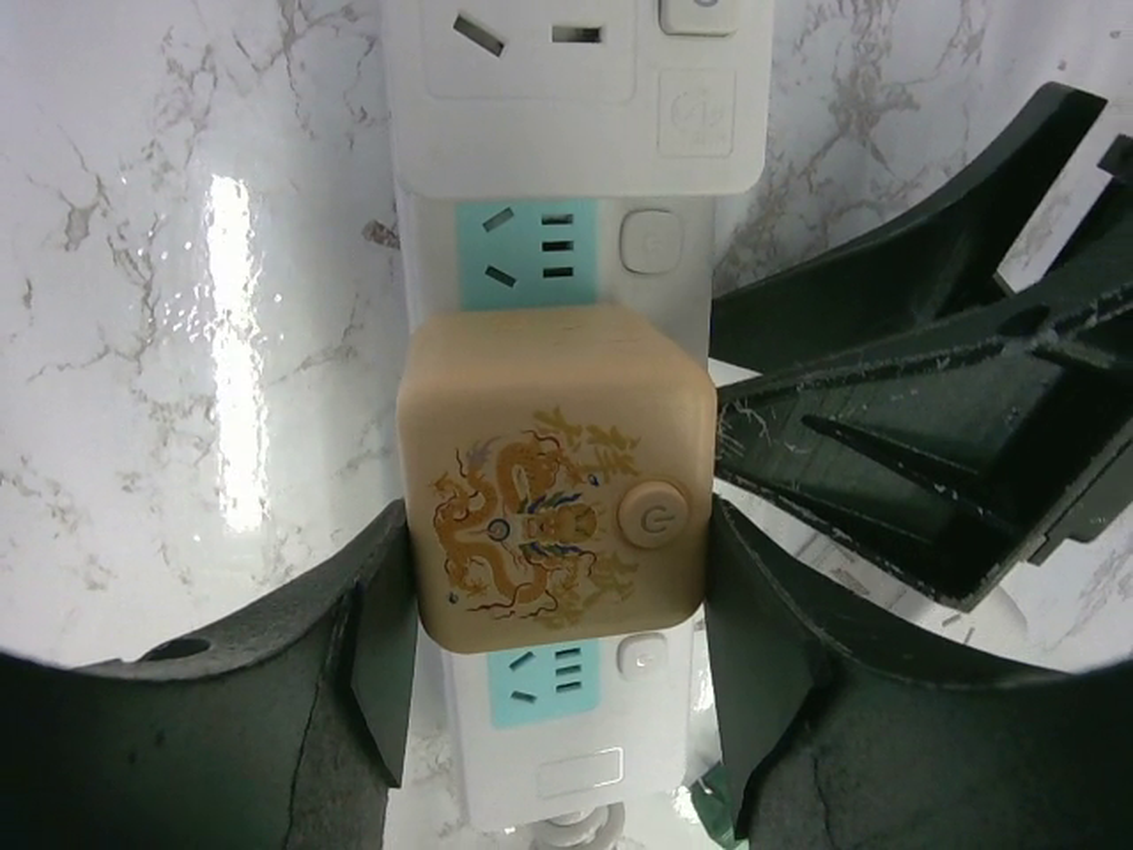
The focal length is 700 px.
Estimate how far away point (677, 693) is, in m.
0.219
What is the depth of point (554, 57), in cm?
13.8
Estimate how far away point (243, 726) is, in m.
0.060
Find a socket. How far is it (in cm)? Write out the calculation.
Position in the image: (540, 682)
Edges: (491, 691), (598, 676)
Span in pixels = √((598 - 491)² + (691 - 676)²) = 108 px
Physical span ≈ 3.2 cm
Depth = focal length × physical span / span in pixels = 700 × 3.2 / 108 = 20.7 cm
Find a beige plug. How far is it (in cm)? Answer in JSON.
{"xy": [556, 429], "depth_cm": 11.8}
